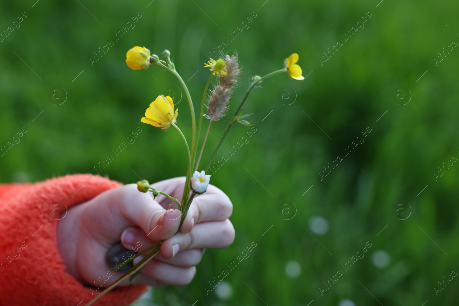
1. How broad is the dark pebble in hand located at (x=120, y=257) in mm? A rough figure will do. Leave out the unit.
11
